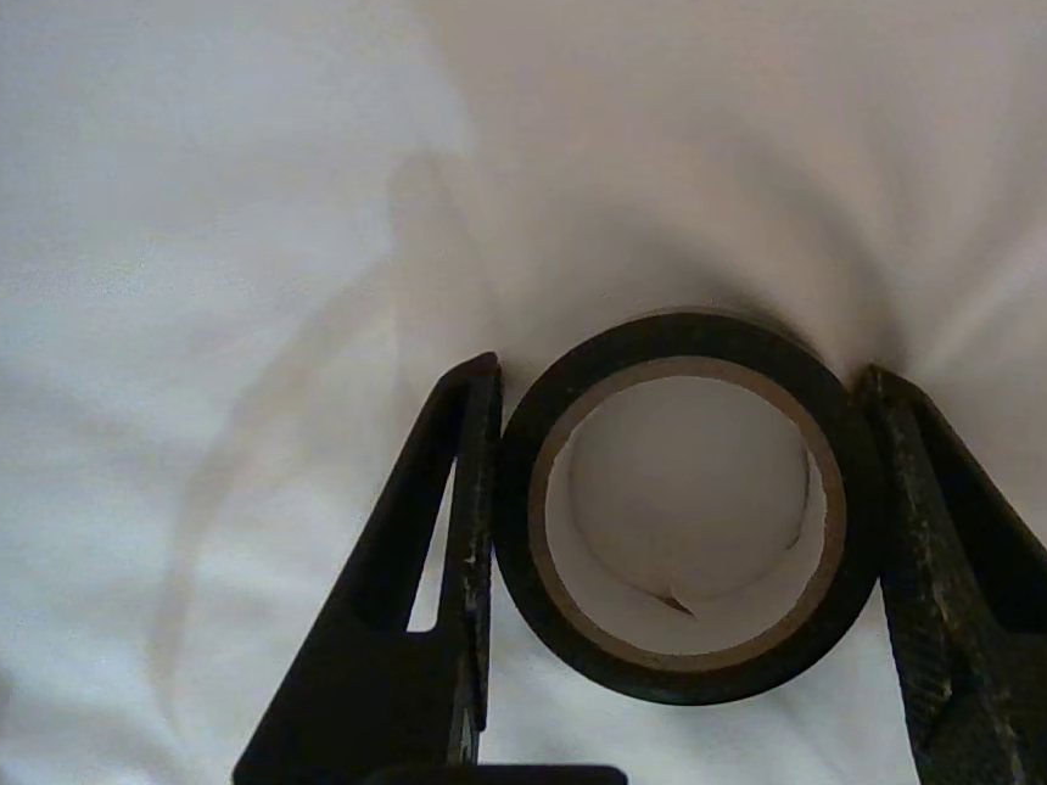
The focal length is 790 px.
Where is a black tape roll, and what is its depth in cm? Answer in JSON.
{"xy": [686, 343], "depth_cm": 10.1}
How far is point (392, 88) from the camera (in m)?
0.113
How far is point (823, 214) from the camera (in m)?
0.105
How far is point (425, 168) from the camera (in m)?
0.116
